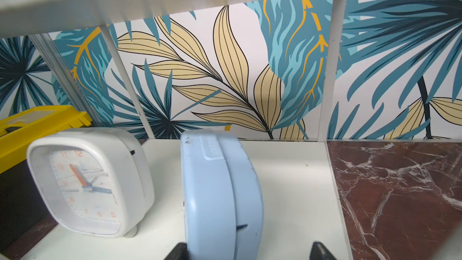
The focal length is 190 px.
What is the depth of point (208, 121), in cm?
62.5
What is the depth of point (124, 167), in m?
0.153
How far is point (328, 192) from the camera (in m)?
0.193
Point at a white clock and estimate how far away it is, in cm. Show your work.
Location: (88, 165)
Endpoints: (77, 128), (109, 237)
Span in the image = √((109 − 77)² + (237 − 128)²) = 114 px
Physical span ≈ 9.5 cm
Distance = focal length × physical span / span in the image = 190 × 9.5 / 114 = 15.8 cm
